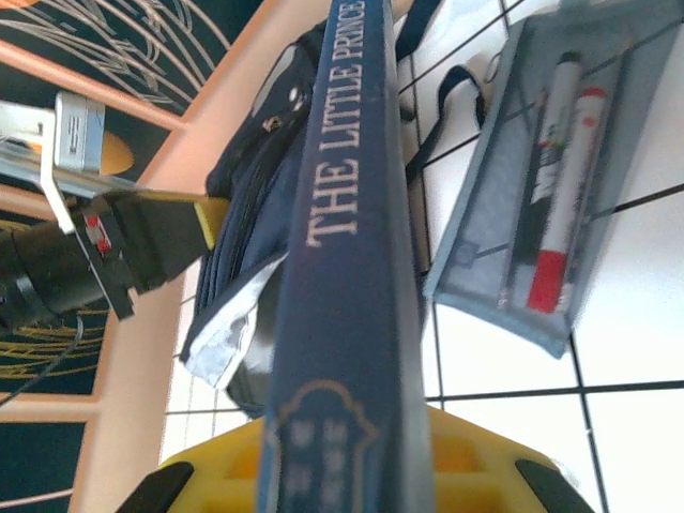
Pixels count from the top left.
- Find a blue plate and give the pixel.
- I can't tell, because I don't see any blue plate.
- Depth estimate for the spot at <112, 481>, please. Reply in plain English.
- About 70.9 centimeters from the camera.
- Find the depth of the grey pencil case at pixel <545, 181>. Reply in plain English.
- Estimated at 28.2 centimeters.
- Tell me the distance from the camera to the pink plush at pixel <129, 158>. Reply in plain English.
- This image doesn't seem to have a pink plush in it.
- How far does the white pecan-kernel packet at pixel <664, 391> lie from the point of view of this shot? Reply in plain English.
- No white pecan-kernel packet in view, so I can't say.
